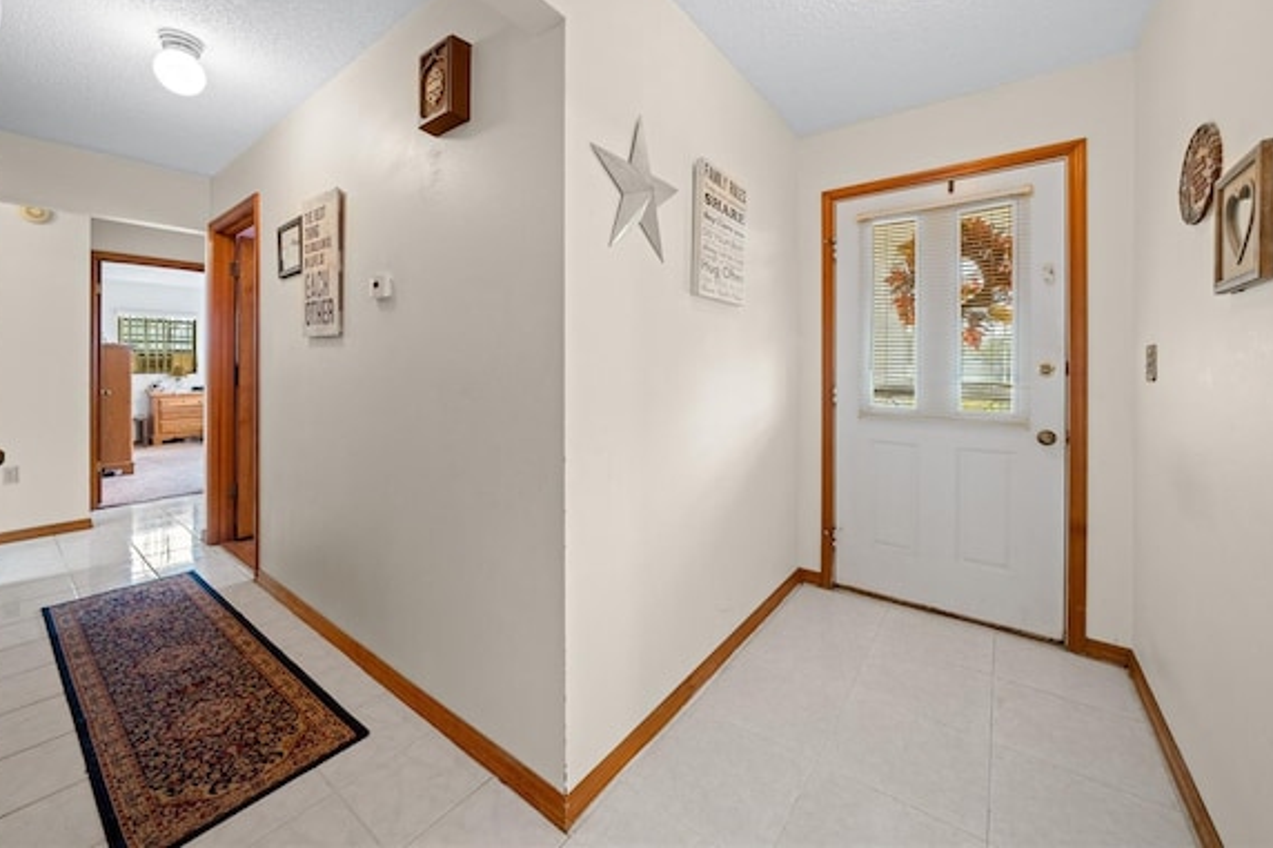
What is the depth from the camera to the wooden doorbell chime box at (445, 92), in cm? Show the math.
Edge pixels: (447, 36), (445, 135)
Actual span parallel to the image plane ~ 30.3 cm
Span in the image = sqrt((447 - 445)**2 + (135 - 36)**2) = 99 px
Focal length ~ 530 px
Distance from the camera = focal length * actual span / span in the image = 530 * 30.3 / 99 = 162.2 cm
